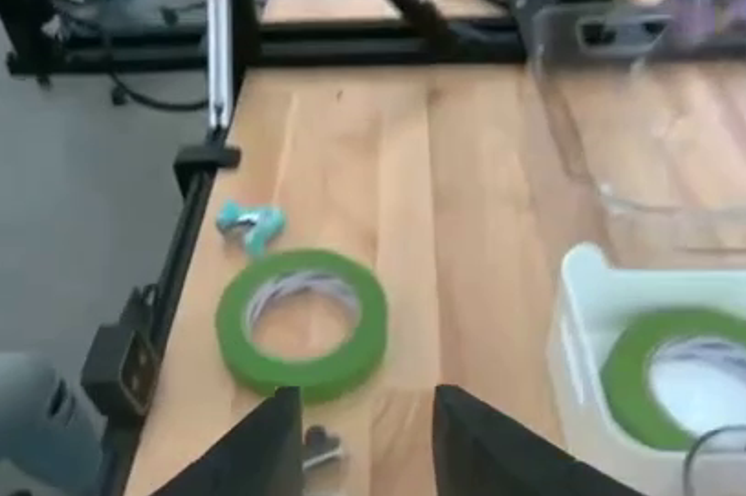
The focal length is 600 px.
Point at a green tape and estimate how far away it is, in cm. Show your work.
Location: (329, 376)
Edges: (217, 325), (385, 325)
Size in the image = 385 − 217 = 168 px
True size ≈ 11.5 cm
Distance from the camera = focal length × true size / size in the image = 600 × 11.5 / 168 = 41.1 cm
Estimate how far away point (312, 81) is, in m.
0.646
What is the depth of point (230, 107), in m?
0.611
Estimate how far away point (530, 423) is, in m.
0.374
